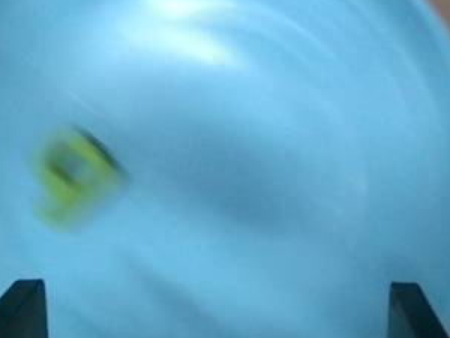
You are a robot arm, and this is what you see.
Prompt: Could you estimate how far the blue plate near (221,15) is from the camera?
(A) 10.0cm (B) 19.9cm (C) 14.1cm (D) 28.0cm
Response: (B) 19.9cm

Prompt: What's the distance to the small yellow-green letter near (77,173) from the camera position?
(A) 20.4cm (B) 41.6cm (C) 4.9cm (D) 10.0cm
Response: (A) 20.4cm

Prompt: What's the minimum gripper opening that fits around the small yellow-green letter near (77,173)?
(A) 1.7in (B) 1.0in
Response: (B) 1.0in

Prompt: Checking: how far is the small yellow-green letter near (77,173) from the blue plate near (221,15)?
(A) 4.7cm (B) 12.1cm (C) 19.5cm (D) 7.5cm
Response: (D) 7.5cm

